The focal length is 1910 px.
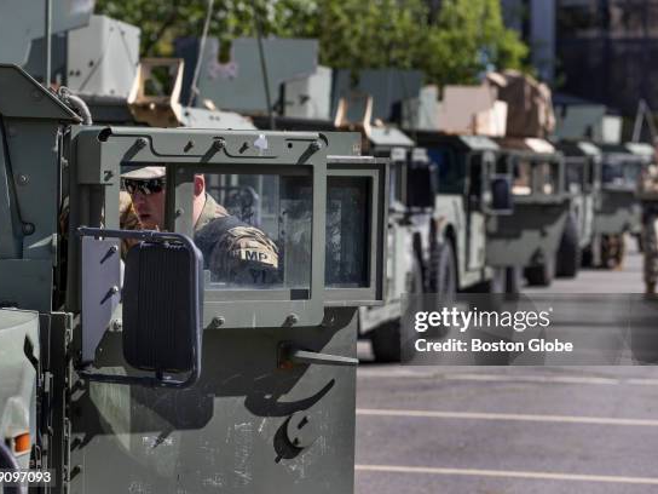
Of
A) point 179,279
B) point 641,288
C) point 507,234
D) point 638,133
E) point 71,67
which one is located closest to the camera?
point 179,279

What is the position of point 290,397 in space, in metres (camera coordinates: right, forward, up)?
(-0.11, 5.38, -0.42)

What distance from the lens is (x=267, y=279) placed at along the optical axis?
16.9 ft

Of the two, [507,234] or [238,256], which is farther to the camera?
[507,234]

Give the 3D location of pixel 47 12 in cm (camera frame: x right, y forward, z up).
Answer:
(-93, 633, 77)

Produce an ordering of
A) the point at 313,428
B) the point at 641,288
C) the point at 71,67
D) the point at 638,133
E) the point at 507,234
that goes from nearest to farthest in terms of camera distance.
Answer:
the point at 313,428 < the point at 71,67 < the point at 507,234 < the point at 641,288 < the point at 638,133

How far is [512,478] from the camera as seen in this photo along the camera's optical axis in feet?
30.8

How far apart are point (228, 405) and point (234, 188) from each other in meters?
1.38

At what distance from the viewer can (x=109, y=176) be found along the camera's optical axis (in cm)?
483

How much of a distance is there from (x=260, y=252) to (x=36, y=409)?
0.81 metres

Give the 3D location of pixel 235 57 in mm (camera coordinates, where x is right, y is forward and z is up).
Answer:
(-741, 15135, 1496)

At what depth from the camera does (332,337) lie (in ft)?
17.7

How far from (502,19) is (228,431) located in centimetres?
5053

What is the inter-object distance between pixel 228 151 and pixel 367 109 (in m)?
8.88

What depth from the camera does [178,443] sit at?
5173mm

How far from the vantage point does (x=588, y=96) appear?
6207cm

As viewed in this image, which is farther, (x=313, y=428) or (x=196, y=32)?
(x=196, y=32)

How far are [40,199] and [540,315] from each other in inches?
93.4

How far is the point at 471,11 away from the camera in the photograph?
45085 mm

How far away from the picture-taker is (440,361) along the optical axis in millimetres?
6394

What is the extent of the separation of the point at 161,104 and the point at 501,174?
9.97 metres

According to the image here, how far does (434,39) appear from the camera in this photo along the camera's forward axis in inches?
1573

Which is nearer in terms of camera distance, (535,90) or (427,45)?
(535,90)
